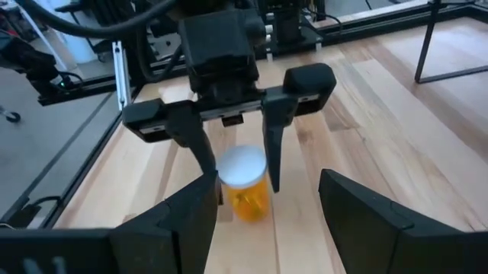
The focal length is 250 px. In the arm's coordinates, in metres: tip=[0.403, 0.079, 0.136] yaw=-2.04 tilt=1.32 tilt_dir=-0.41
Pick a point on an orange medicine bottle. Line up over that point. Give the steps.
Orange medicine bottle: pixel (245, 193)
Going straight down, the gripper lands: below the picture
Gap right in the picture ~ -0.032 m
Gap up in the picture ~ 0.067 m
Picture right, in the arm's axes = (cos(yaw), sin(yaw)) = (cos(-2.04), sin(-2.04)) = (-0.452, -0.892)
Picture up, in the arm's axes = (-sin(yaw), cos(yaw)) = (0.892, -0.452)
Move = gap right * picture right + gap up * picture up = -0.032 * (-0.452, -0.892) + 0.067 * (0.892, -0.452) = (0.074, -0.002) m
New position = tip + move = (0.403, 0.079) + (0.074, -0.002) = (0.477, 0.077) m
Length of the move = sqrt(0.074**2 + (-0.002)**2) = 0.074 m
Lined up before moving (within 0.02 m)? 0.074 >= 0.02, so no
